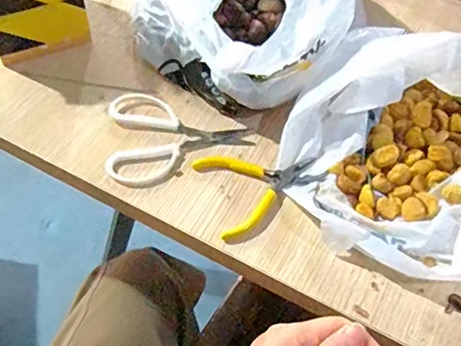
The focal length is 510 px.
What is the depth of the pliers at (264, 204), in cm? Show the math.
Opposite edges: (191, 162), (315, 161)
True size parallel to the image plane ≈ 11.4 cm
Size in the image = √((315 − 191)² + (162 − 161)²) = 124 px
Distance from the camera = focal length × true size / size in the image = 510 × 11.4 / 124 = 46.9 cm
